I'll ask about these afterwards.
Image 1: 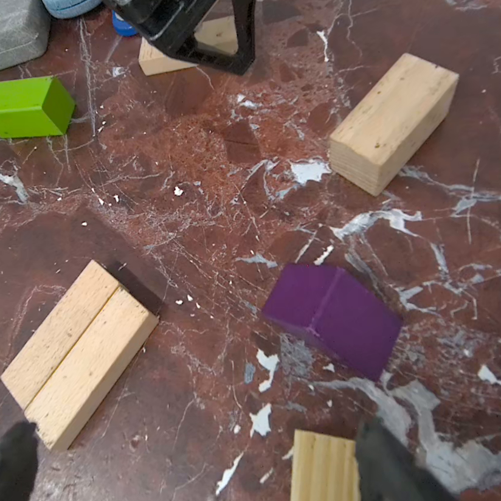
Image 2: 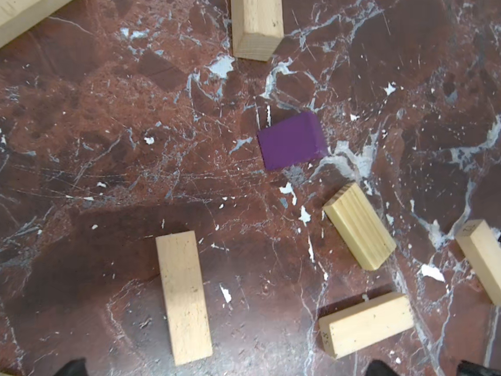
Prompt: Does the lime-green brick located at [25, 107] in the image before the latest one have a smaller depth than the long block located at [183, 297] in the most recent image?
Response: No

